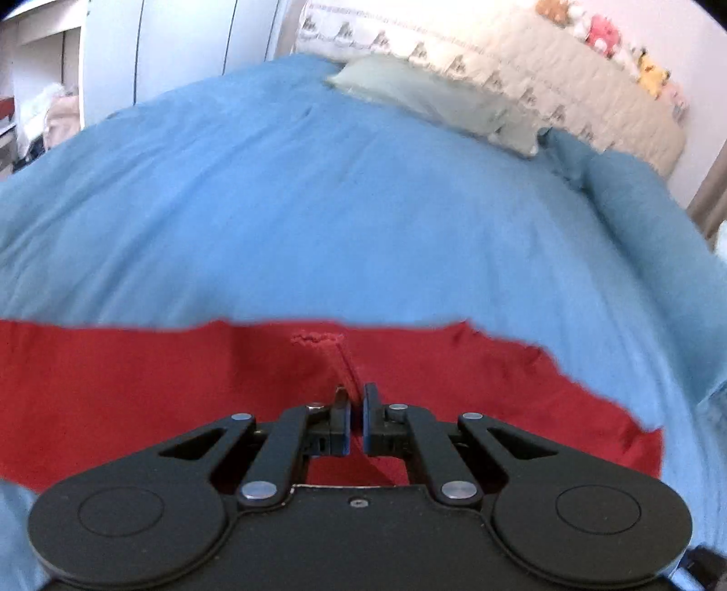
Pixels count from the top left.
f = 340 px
Between the point at column 119, row 241 and the point at column 160, row 356, the one more in the foreground is the point at column 160, row 356.
The nearer to the camera, of the point at column 145, row 158 and the point at column 137, row 427, is the point at column 137, row 427.
Straight-line distance, the point at column 119, row 241 to the point at column 145, row 158: 17.5 centimeters.
Looking through the camera, the point at column 495, row 392 is about 26.9 centimeters away.
From the viewpoint of this photo, the point at column 291, row 242 is 32.4 centimeters away.
In camera coordinates, the point at column 417, row 434 has a depth of 8.6 centimeters.
Between the point at column 160, row 356 and the point at column 417, row 434, the distance is 20.0 centimeters.
